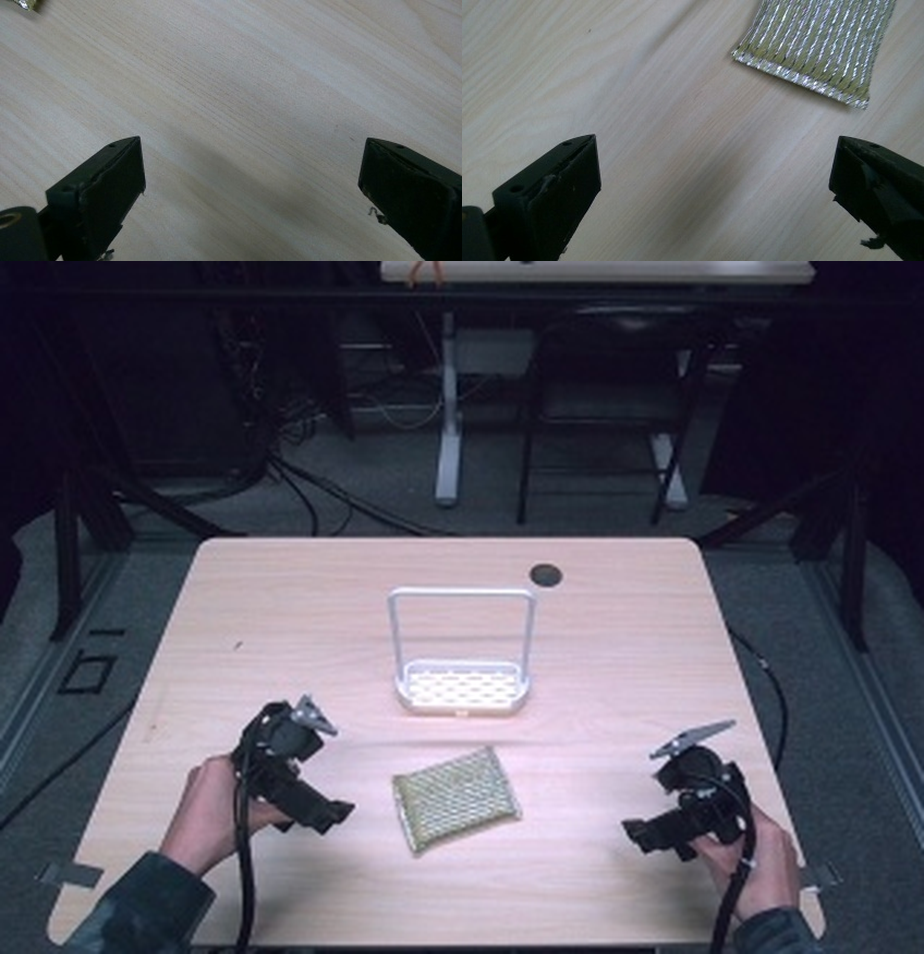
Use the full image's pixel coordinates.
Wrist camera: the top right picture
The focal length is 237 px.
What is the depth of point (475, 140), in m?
0.157
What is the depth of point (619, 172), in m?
0.156
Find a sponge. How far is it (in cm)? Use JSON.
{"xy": [815, 44], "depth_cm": 16.5}
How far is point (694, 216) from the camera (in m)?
0.153
